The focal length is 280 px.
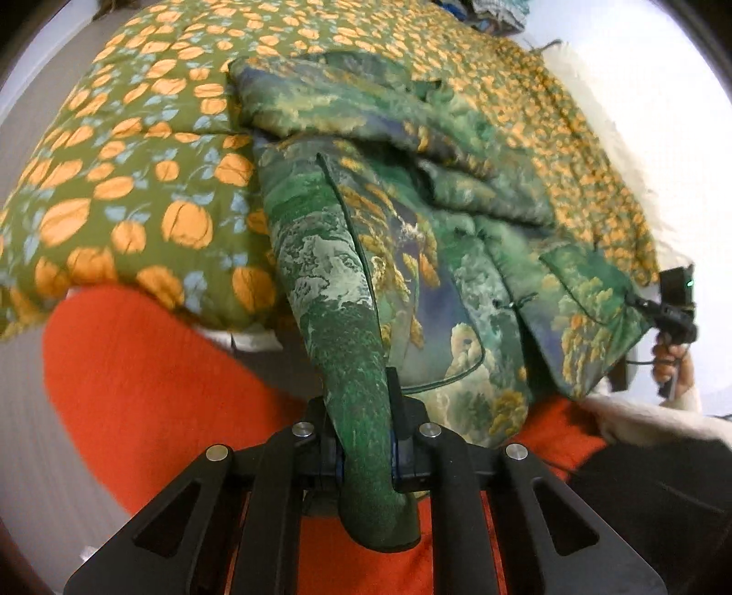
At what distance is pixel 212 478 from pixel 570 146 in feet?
4.893

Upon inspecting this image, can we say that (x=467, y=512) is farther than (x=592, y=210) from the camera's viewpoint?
No

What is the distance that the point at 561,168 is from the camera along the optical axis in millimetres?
789

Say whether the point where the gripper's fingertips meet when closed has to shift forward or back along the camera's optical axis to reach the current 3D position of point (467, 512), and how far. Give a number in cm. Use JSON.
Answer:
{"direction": "back", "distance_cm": 8.4}

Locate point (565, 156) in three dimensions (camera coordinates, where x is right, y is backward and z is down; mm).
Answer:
(859, -855, -625)

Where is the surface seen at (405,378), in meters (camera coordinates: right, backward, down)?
(0.021, -0.141, 0.039)

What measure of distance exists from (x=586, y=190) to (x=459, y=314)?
119.1 cm

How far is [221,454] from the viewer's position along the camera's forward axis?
0.064 m

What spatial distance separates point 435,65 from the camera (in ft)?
1.707

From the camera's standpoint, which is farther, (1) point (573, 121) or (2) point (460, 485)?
(1) point (573, 121)

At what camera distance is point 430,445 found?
71mm

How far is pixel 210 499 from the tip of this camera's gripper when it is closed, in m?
0.091

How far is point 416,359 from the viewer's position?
0.148m

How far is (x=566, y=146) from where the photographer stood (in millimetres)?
876

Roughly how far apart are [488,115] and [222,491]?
0.838 m

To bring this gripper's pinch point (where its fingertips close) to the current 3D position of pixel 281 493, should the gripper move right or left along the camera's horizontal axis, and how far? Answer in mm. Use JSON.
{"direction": "left", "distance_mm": 20}

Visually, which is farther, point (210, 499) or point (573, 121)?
point (573, 121)

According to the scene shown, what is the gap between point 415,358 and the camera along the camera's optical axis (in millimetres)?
147

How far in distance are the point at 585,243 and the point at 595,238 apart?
244mm

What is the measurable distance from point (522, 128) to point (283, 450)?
3.455ft

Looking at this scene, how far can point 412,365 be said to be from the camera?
0.145m

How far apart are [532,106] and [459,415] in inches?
54.82

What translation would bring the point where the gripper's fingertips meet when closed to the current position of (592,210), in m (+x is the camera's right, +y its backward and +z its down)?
(0.936, -0.699, -0.415)

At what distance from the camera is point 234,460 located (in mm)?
66

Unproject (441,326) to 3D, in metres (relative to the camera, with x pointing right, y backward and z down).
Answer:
(0.045, -0.162, 0.013)
